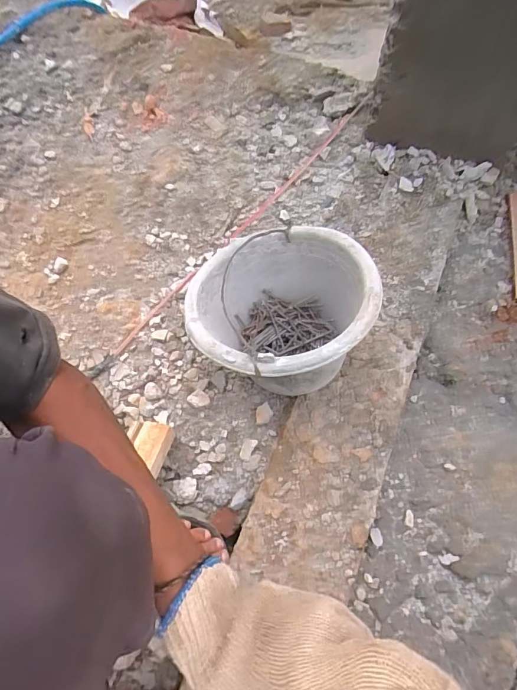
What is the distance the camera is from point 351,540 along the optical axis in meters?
0.555

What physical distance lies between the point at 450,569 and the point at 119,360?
57.7 cm

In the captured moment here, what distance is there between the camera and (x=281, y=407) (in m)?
0.664

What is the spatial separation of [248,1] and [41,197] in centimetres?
96.1

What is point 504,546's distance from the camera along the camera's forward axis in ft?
1.884

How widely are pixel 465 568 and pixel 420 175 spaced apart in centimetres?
68.8

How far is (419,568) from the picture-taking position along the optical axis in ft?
1.886

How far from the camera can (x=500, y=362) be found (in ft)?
2.245

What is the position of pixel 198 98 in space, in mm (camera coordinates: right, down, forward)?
(-139, -572, 993)

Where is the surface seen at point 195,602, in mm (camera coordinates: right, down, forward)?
(-40, 162, 268)

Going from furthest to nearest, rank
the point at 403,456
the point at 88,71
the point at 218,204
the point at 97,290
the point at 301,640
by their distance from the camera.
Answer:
the point at 88,71 → the point at 218,204 → the point at 97,290 → the point at 403,456 → the point at 301,640

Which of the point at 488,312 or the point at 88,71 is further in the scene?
the point at 88,71

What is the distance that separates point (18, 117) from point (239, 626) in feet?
3.671

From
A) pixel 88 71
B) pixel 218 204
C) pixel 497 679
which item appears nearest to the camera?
pixel 497 679

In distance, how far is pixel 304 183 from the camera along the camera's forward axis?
88.7cm

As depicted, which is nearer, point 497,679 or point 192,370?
point 497,679

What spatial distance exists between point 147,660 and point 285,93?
3.566 feet

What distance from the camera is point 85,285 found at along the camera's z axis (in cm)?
80.7

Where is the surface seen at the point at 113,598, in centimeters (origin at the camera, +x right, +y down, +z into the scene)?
(-4.9, 8.5, 14.3)

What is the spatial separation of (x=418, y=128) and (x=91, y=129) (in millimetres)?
701

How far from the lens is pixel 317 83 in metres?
0.969

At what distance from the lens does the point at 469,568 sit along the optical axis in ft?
1.810

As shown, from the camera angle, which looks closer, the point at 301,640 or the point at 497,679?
the point at 301,640
